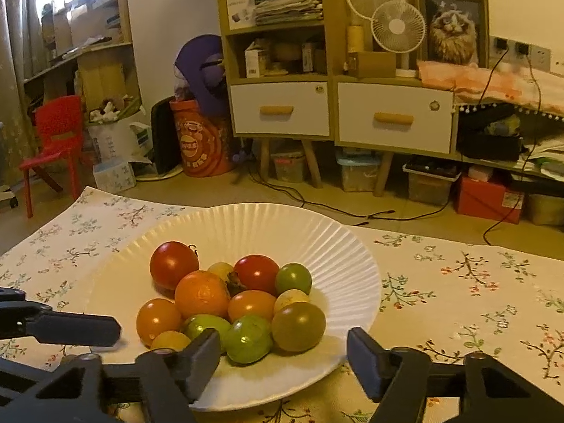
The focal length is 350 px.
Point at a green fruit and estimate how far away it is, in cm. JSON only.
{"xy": [245, 342], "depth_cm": 19.0}
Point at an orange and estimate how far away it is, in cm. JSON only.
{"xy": [199, 292], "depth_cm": 22.1}
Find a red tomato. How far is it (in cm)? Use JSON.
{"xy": [174, 258], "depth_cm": 24.6}
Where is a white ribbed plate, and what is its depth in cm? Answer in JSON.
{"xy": [225, 233], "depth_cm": 30.3}
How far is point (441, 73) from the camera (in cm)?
84.1
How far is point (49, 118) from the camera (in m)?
1.306
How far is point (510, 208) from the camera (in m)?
0.905
